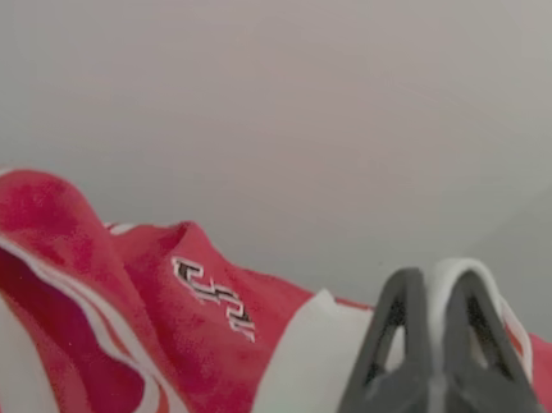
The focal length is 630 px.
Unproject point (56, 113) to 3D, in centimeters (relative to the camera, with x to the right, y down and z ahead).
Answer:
(-12.7, -5.7, 41.7)

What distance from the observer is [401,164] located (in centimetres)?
52.7

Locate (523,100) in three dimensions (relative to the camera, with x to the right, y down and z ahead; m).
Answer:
(0.204, -0.091, 0.504)

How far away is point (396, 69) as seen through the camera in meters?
0.45

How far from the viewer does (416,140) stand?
51.0 centimetres

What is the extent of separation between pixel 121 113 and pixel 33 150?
0.06m

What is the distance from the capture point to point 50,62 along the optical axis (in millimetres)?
391

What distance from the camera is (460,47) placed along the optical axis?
44.8 cm

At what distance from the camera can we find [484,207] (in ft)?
1.96

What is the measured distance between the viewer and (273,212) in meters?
0.54

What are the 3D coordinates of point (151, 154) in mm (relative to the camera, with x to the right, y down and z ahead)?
(-82, -37, 459)

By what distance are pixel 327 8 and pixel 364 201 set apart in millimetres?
196

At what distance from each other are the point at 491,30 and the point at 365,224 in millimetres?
212

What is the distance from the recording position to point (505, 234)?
647 mm

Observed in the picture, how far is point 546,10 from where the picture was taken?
0.44 m
